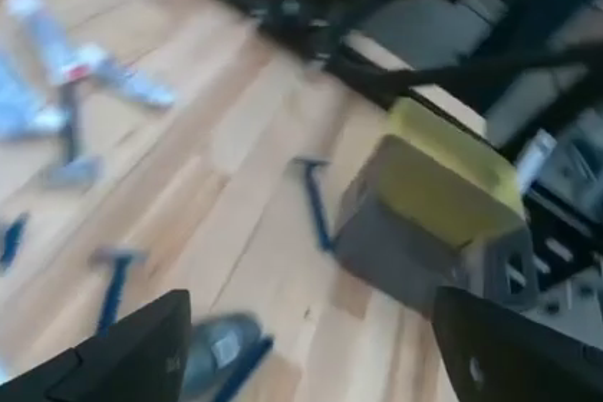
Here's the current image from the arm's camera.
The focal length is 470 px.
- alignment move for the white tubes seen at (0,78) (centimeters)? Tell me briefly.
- Roughly 24.7cm left and 3.4cm up.
